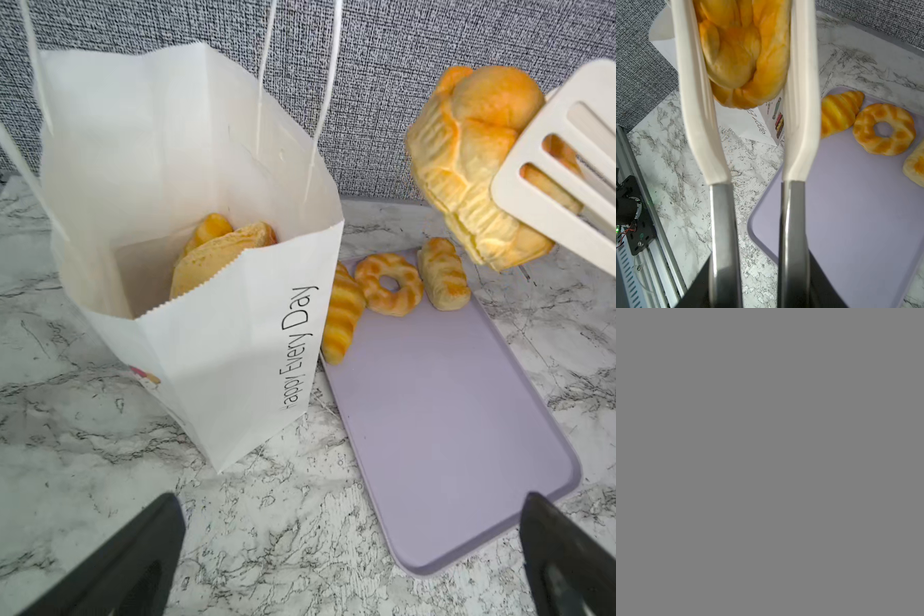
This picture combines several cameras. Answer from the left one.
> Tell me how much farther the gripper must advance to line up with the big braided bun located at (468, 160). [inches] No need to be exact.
4
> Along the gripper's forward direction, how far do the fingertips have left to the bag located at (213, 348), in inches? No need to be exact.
4
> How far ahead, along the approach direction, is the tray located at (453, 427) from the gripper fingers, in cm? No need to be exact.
26
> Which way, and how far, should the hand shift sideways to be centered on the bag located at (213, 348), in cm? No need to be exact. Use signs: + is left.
7
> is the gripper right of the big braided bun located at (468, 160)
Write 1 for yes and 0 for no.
0
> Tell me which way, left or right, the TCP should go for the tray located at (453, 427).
right
